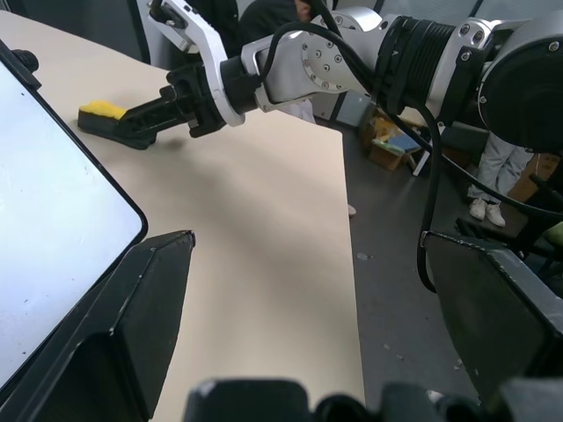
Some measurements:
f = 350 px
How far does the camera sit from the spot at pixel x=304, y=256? roughly 33.5 cm
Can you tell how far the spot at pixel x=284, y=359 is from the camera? roughly 24.1 cm
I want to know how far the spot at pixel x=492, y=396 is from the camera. roughly 7.0 cm
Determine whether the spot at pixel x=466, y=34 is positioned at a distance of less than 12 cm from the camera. no
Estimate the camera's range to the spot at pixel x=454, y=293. roughly 8.6 cm
